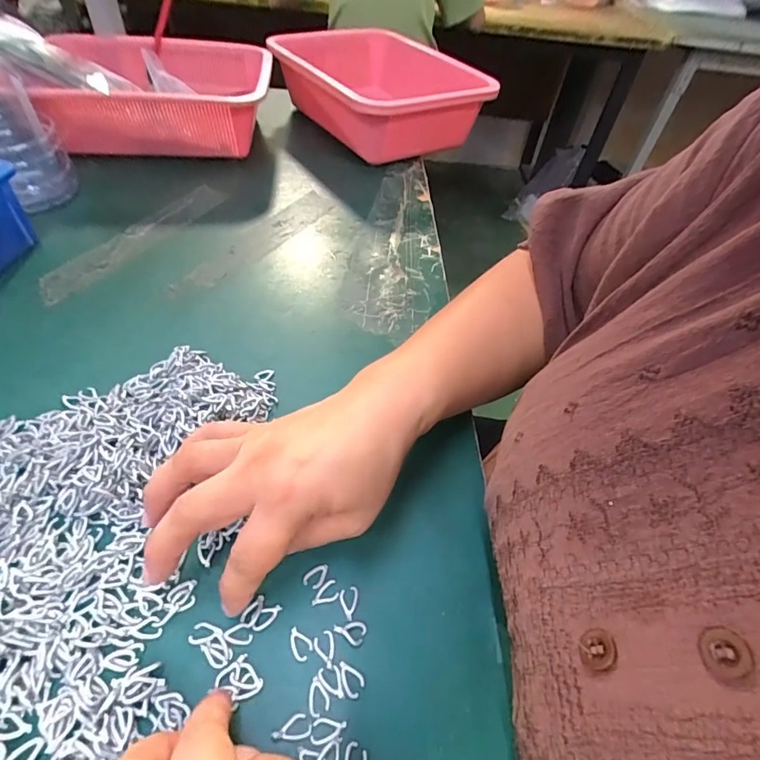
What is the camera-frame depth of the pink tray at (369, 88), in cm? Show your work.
Edges: (265, 42), (467, 137)
Physical span across the view ≈ 32.0 cm
Apparent span = √((467 − 265)² + (137 − 42)²) = 223 px
Focal length ≈ 440 px
Depth = focal length × physical span / apparent span = 440 × 32.0 / 223 = 63.1 cm
